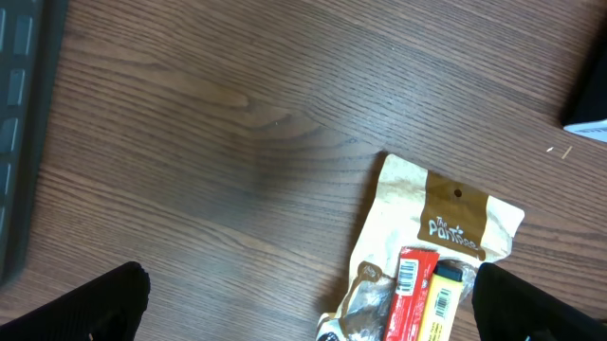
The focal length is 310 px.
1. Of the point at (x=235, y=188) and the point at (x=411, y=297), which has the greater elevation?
It's the point at (x=411, y=297).
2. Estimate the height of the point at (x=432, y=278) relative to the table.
It's 4.0 centimetres up.
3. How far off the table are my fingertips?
The drop is 19.4 centimetres.
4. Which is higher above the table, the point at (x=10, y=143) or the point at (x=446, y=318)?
It's the point at (x=446, y=318).
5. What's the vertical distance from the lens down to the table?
The camera is at 28.0 centimetres.
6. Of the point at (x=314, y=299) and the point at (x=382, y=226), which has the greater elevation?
It's the point at (x=382, y=226).
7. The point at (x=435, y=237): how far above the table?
It's 3.8 centimetres up.
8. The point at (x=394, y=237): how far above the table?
It's 3.5 centimetres up.
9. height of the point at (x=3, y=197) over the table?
It's 3.1 centimetres up.
